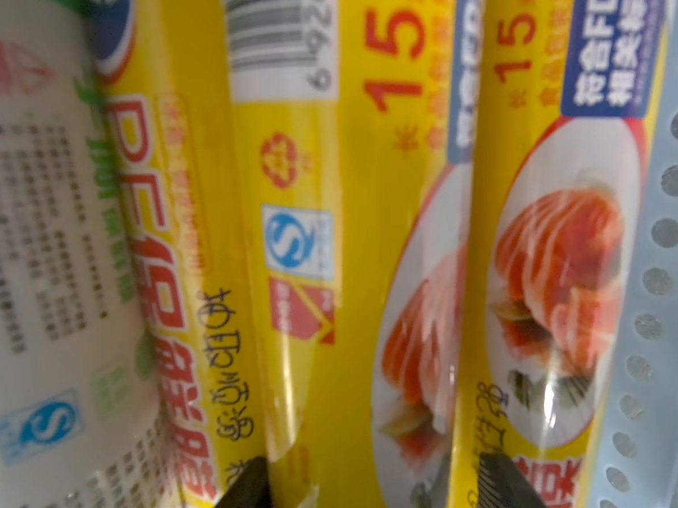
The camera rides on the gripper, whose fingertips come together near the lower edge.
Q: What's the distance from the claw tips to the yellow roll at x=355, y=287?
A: roughly 6.1 centimetres
